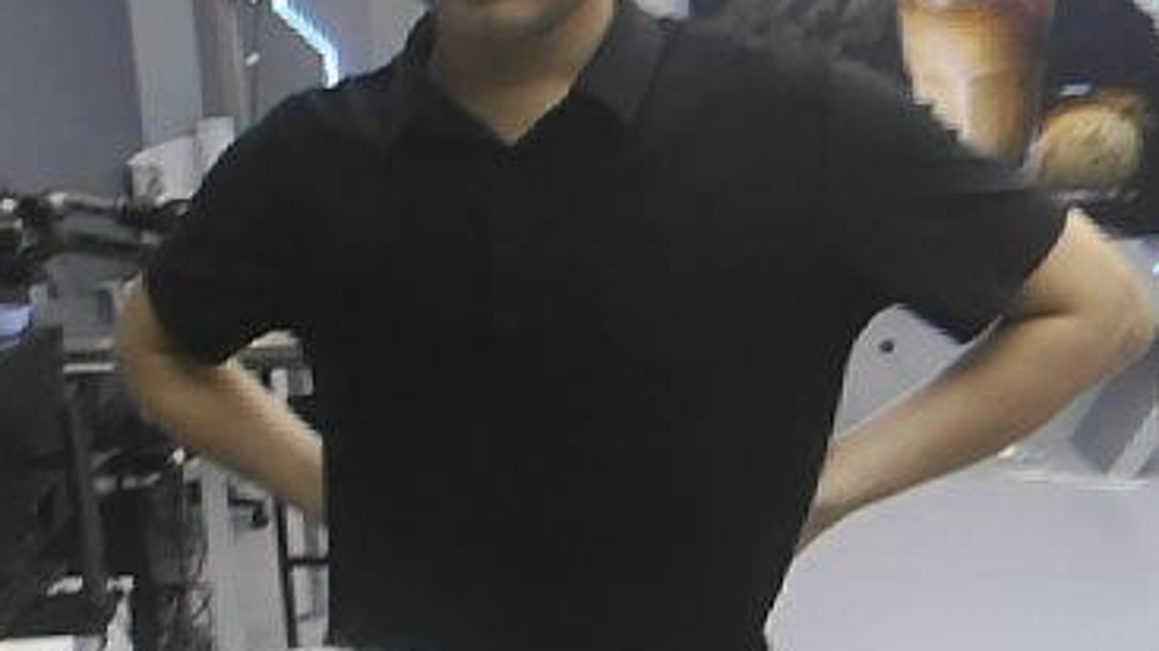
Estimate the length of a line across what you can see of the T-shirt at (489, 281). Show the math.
Actual span ~ 44.4 cm
Endpoints: (256, 126), (811, 496)
Apparent span = sqrt((811 - 256)**2 + (496 - 126)**2) = 667 px
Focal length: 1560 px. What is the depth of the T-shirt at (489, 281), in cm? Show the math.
Depth = focal length * actual span / apparent span = 1560 * 44.4 / 667 = 103.8 cm
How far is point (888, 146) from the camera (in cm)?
93.9
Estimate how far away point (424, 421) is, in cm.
100.4
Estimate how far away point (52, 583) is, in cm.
260.0
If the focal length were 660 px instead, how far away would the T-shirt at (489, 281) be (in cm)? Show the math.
Depth = focal length * actual span / apparent span = 660 * 44.4 / 667 = 43.9 cm
